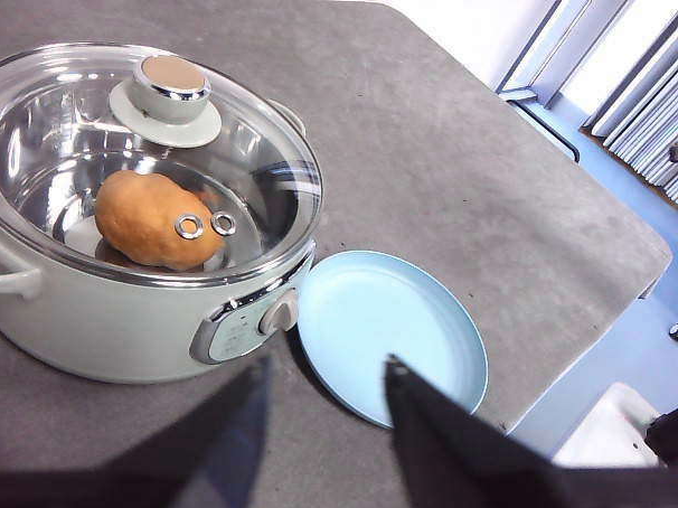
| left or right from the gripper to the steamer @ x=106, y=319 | left |
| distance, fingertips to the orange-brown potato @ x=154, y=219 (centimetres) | 25.6 |
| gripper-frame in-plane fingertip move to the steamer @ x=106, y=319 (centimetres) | left: 13.2; down: 6.3 |
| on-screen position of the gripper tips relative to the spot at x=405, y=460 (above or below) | above |
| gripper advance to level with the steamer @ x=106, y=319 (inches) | 6.3 |
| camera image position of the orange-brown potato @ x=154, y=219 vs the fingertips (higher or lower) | higher |
